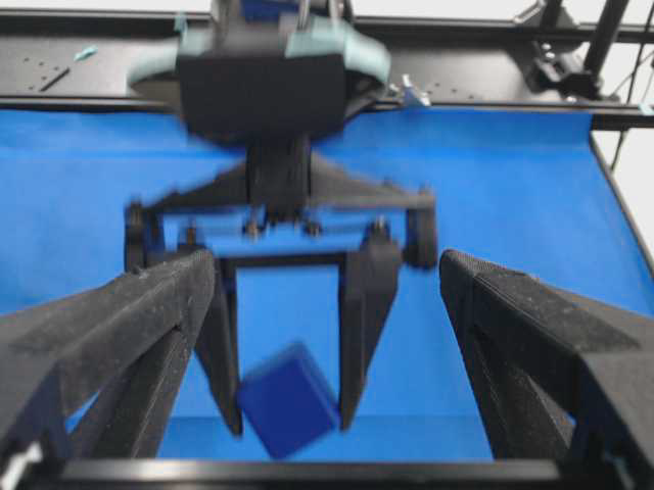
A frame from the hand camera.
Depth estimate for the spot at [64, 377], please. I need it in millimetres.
The spot at [64, 377] sits about 93 millimeters away.
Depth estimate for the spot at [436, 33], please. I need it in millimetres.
Depth: 754 millimeters.
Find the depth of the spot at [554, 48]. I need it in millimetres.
Looks like 753 millimeters.
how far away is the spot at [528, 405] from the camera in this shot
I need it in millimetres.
Roughly 128 millimeters from the viewpoint.
